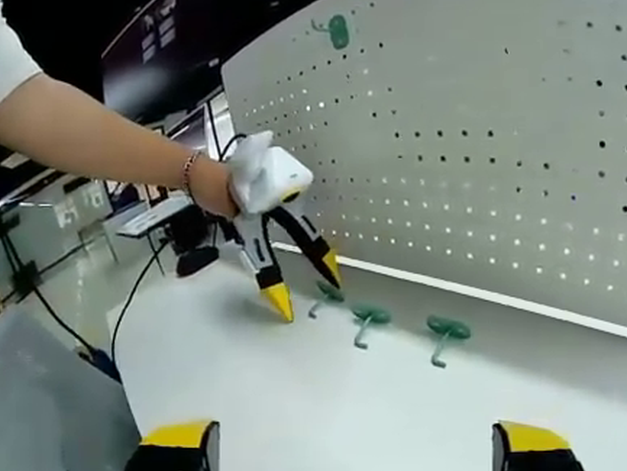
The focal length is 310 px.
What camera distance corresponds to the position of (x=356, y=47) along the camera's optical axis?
0.29 m

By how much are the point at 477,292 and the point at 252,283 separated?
12.82 inches

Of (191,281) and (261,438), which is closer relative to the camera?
(261,438)

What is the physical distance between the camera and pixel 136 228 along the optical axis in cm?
72.5

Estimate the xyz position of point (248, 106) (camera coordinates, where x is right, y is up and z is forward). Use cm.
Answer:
(-11.4, 22.2, 48.5)

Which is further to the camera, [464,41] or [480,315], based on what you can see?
[480,315]

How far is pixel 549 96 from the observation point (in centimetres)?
17.6

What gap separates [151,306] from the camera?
19.36 inches

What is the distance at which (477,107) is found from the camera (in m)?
0.23

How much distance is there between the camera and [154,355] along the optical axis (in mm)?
343

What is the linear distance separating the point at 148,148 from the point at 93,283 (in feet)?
12.89

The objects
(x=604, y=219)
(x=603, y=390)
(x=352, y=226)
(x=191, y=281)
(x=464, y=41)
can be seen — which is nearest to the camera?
(x=603, y=390)

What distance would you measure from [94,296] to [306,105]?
3.42 metres

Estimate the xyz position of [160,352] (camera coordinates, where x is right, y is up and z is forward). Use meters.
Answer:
(-0.207, -0.144, 0.345)

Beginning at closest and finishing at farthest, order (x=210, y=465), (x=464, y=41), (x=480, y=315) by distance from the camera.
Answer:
1. (x=210, y=465)
2. (x=464, y=41)
3. (x=480, y=315)

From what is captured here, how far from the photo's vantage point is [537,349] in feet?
0.67

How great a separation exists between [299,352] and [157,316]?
29.2cm

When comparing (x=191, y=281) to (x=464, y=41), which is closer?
(x=464, y=41)

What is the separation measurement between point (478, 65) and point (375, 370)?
28.9 centimetres

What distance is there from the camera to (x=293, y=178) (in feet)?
1.00

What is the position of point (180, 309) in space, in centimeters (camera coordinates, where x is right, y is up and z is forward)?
(-21.6, -11.0, 44.9)

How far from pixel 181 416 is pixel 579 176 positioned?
41.9cm

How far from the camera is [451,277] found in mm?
323
